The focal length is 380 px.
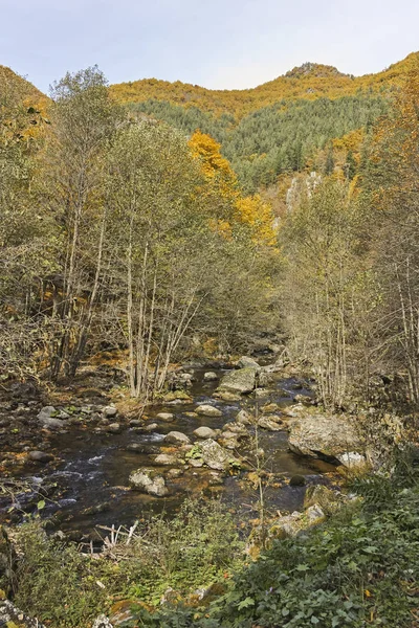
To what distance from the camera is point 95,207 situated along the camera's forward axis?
18.8 meters

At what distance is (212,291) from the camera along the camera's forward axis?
80.9 ft

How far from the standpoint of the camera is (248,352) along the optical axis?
101ft

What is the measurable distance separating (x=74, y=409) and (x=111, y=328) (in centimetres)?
548

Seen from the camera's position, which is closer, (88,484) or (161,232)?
(88,484)

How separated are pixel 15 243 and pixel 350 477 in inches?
525

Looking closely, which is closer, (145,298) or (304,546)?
(304,546)

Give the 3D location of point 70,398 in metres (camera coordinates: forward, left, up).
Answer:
(16.33, 5.95, -3.61)

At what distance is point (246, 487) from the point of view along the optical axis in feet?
32.2

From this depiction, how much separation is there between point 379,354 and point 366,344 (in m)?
1.58

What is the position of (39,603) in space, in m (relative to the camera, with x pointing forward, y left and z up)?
(4.41, 1.97, -3.35)

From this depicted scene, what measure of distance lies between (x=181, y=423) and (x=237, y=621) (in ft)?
37.7

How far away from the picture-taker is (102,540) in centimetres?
718

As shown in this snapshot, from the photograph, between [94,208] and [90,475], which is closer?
[90,475]

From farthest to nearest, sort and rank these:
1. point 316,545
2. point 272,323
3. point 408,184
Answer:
point 272,323 > point 408,184 > point 316,545

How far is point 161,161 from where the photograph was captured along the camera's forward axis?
57.4 ft

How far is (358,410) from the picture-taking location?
36.6 feet

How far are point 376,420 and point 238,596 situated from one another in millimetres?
7279

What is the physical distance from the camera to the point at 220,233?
2978cm

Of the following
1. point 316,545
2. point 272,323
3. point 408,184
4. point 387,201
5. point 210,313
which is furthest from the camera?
point 272,323

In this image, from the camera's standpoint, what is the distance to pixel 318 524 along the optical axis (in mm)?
6469

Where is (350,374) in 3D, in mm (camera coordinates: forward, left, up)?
(15633, -5779, -2470)

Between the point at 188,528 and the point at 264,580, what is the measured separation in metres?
3.40
